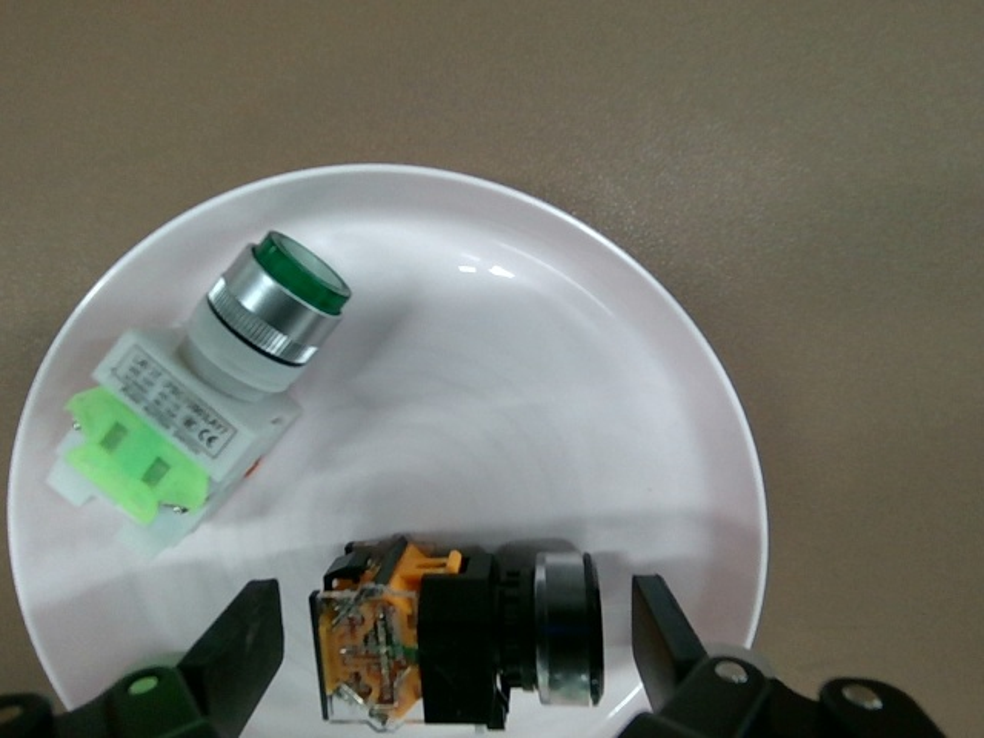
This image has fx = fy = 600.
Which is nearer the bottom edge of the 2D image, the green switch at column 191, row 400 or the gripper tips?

the gripper tips

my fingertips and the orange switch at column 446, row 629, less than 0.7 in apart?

no

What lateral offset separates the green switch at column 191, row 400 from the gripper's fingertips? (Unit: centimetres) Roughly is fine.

left by 6

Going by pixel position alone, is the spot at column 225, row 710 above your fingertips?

no

